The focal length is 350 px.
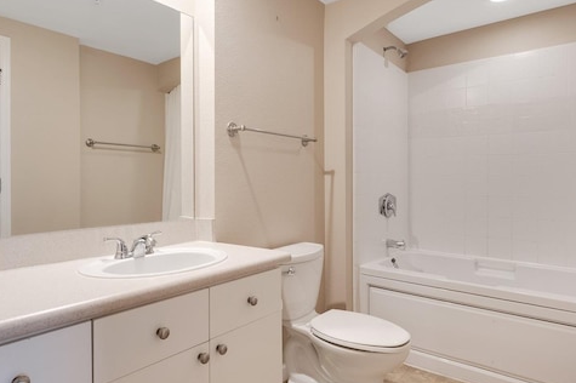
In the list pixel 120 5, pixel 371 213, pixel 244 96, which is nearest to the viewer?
pixel 120 5

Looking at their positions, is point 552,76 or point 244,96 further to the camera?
point 552,76

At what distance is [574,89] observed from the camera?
102 inches

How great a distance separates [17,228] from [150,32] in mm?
1030

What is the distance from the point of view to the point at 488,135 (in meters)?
2.94

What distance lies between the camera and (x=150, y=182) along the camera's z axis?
1.66 metres

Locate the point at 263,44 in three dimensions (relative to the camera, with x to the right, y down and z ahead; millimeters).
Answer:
(-142, -846, 1997)

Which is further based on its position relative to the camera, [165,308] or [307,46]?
[307,46]

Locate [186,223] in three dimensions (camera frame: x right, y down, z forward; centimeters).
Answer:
(-51, 16, 175)

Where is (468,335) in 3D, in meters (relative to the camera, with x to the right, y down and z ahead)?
(1.06, 0.85, 2.16)

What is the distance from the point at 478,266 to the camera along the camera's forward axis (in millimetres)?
2942

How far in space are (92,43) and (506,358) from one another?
8.65 feet

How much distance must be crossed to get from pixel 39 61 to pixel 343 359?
1769 mm

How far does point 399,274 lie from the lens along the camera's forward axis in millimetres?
2405

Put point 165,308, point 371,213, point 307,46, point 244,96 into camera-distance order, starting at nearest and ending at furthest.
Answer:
point 165,308 < point 244,96 < point 307,46 < point 371,213

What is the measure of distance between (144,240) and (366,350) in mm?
1067

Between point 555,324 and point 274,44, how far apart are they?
216cm

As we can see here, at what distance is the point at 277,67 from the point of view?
6.85 feet

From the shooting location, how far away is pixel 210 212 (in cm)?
176

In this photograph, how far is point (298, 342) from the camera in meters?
2.04

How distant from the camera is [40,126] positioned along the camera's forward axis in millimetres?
1287

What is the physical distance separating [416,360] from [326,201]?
1.16m
